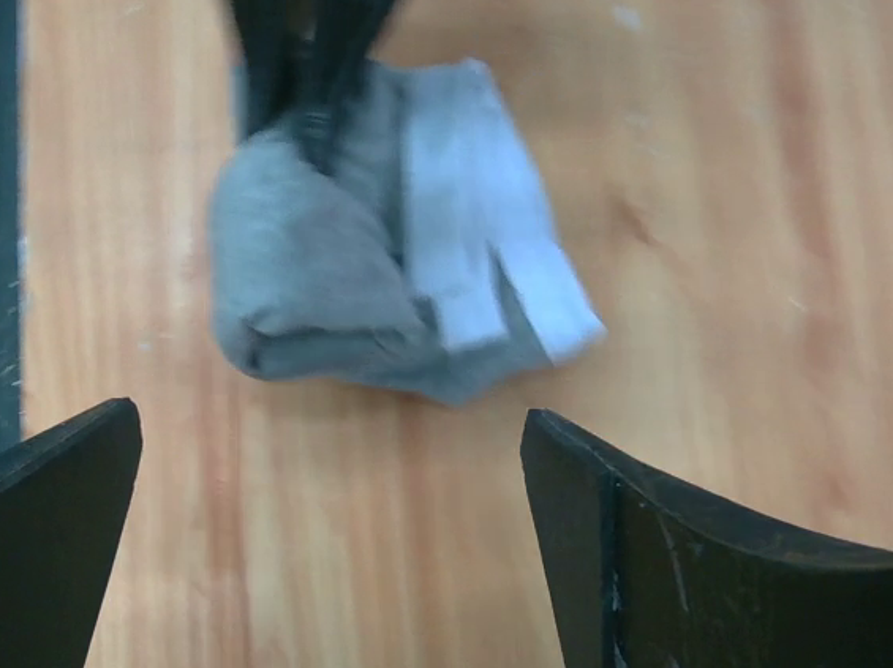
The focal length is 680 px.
Operator: Could you work out how far sideways the hand needs to shift to line up with the grey fabric at (x=321, y=313)?
Robot: 0.2 centimetres to the left
Operator: What advance is still needed to bring the fingertips level with the grey fabric at (x=321, y=313)?
Robot: 2.8 centimetres
